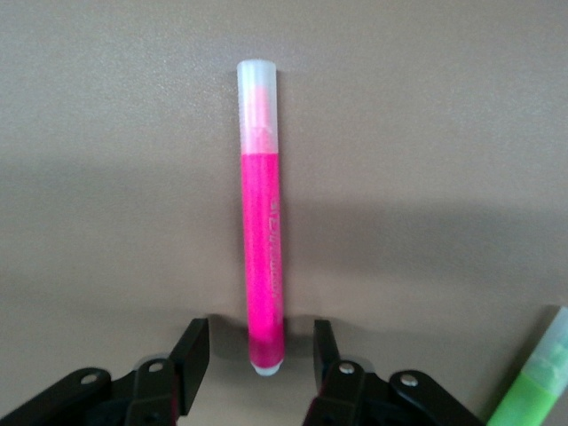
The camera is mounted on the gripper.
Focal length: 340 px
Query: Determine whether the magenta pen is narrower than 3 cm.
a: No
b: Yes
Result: b
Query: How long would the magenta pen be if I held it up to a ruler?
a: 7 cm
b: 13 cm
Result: b
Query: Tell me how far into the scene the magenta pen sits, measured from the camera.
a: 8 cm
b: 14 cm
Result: b
